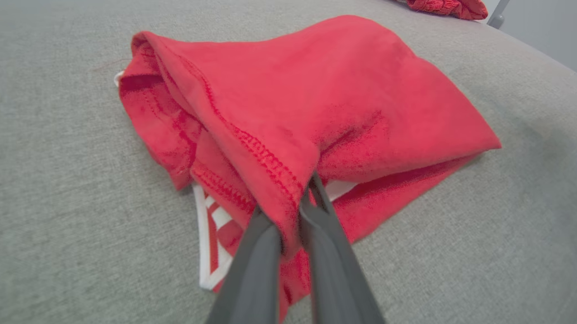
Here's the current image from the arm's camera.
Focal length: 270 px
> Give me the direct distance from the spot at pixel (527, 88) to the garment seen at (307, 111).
315 millimeters
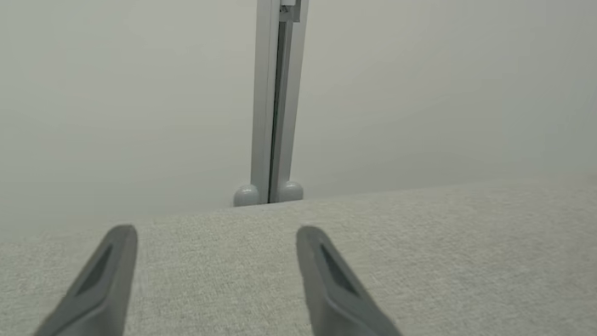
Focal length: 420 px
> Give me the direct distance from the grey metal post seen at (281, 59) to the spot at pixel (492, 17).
323 millimeters
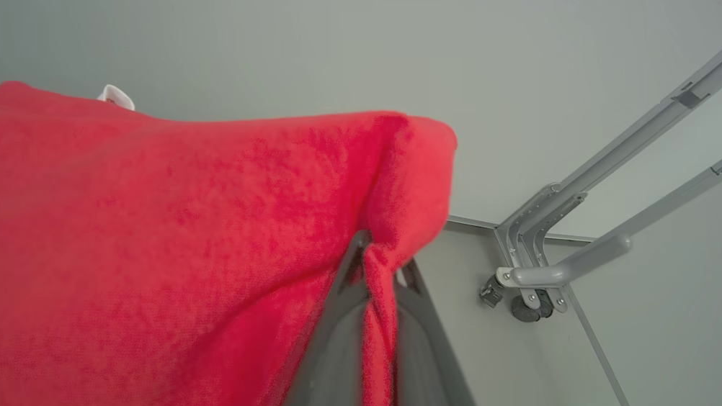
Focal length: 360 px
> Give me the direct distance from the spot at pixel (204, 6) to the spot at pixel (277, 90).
131 millimeters
